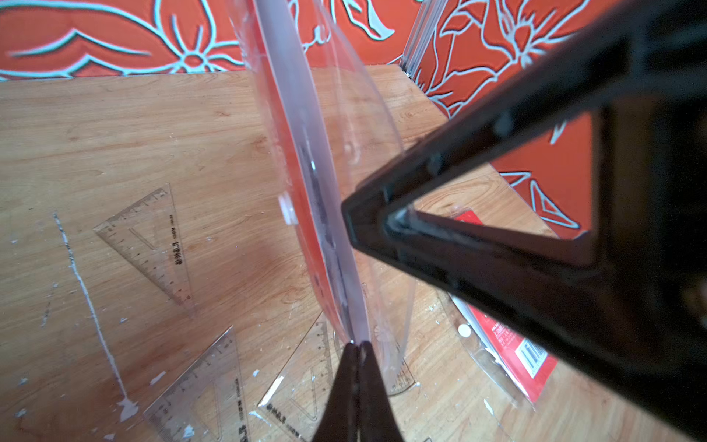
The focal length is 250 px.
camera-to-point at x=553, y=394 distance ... 26.5 centimeters
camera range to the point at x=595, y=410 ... 26.8 centimeters
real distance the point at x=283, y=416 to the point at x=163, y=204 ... 22.0 centimeters
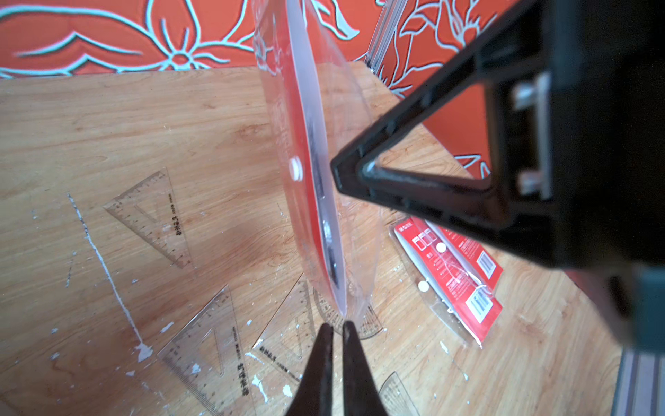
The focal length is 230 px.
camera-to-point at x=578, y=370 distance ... 30.8 centimeters
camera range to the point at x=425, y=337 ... 27.2 centimeters
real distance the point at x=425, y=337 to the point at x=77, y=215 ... 38.9 centimeters
